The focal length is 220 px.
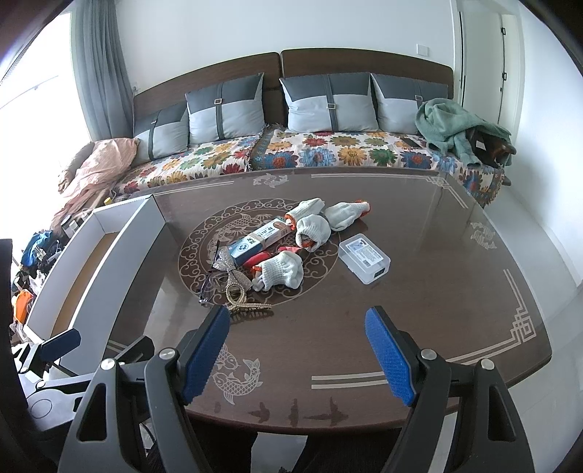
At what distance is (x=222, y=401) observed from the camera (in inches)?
10.10

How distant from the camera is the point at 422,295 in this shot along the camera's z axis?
13.58 inches

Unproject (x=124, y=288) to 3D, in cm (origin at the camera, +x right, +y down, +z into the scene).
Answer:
(-39.0, 8.8, 39.7)

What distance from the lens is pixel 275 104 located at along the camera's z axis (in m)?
1.275

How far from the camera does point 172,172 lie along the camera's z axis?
3.412 ft

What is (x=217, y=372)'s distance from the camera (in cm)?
28.9

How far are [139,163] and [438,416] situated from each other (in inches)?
73.87

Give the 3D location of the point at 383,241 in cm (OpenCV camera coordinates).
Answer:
(18.6, -1.8, 44.7)

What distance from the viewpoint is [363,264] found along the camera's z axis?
37.0 cm

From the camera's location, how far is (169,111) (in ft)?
4.012

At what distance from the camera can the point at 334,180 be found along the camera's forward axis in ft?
2.101

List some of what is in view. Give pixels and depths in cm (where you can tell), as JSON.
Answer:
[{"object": "beaded hair clip", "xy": [241, 298], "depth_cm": 35.1}, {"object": "long white box", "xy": [95, 269]}, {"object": "clear plastic case", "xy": [364, 258]}, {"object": "green blanket", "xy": [452, 124], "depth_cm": 85.8}, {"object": "sofa", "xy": [310, 149], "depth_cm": 99.6}, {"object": "blue-and-white toothpaste box", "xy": [261, 240], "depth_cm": 44.4}]

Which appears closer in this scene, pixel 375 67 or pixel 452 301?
pixel 452 301

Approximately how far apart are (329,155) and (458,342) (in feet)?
2.951

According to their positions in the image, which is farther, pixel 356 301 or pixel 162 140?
pixel 162 140

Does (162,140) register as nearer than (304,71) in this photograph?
No

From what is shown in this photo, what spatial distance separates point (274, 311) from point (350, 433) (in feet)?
0.754

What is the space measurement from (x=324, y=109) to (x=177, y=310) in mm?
1279
